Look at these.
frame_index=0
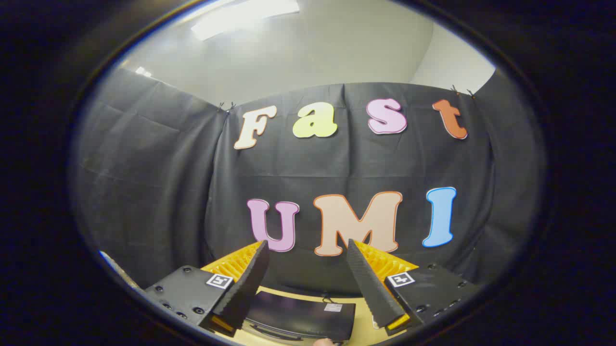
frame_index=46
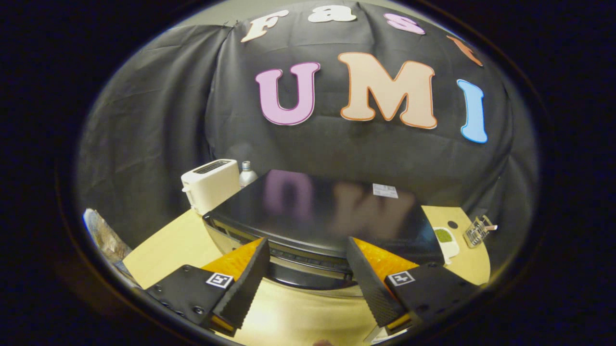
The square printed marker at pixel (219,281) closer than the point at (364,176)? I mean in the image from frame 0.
yes

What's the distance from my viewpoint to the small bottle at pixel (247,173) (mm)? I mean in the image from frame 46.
480

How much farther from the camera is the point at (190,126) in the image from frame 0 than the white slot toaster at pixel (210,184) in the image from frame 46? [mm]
329

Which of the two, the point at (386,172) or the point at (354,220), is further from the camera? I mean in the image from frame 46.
point at (386,172)

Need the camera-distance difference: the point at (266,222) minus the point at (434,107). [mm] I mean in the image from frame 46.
-185

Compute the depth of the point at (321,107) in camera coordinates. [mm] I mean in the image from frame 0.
749

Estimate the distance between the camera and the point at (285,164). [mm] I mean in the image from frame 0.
746

